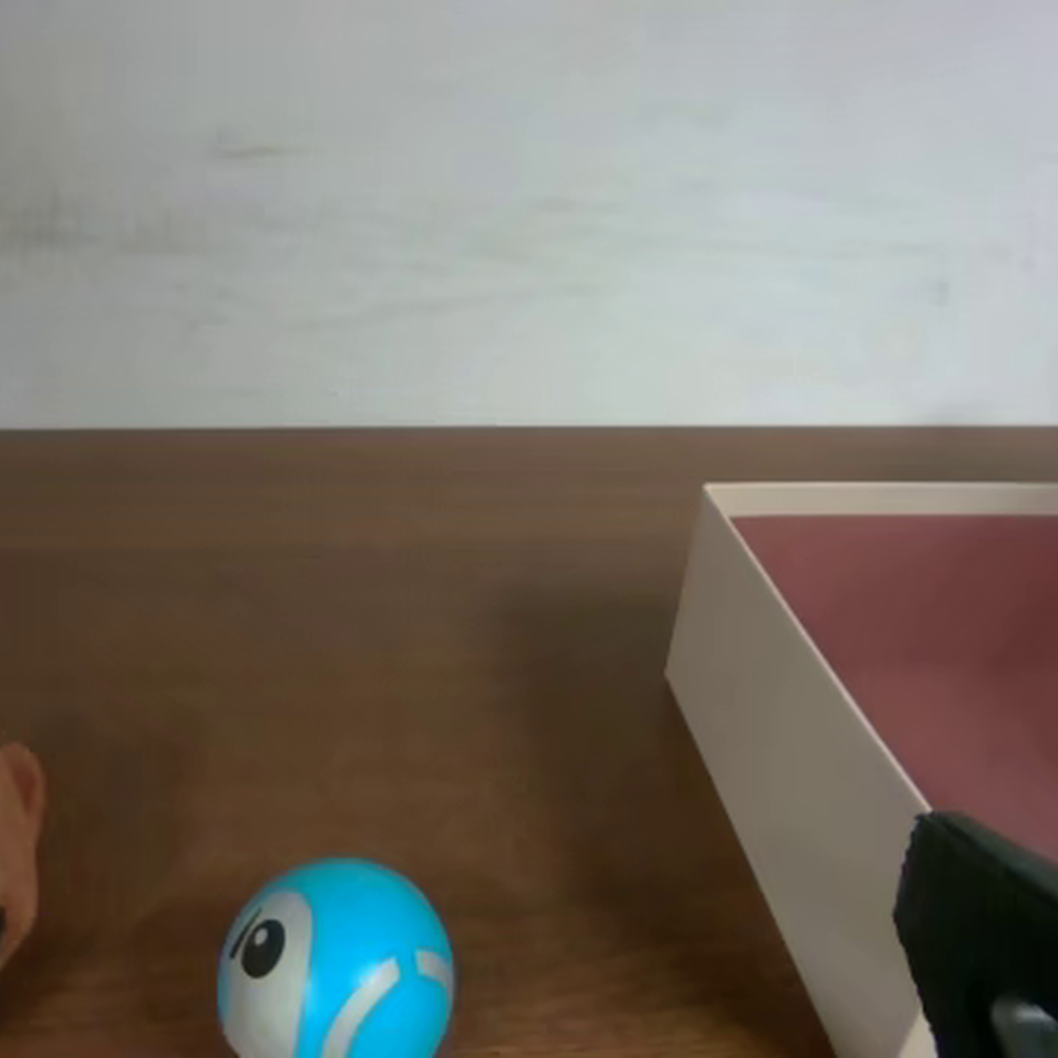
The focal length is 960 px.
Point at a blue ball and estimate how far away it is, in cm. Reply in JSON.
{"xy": [339, 950], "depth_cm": 22.0}
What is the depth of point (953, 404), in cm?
67.1
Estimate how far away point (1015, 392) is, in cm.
67.3
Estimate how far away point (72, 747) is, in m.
0.352
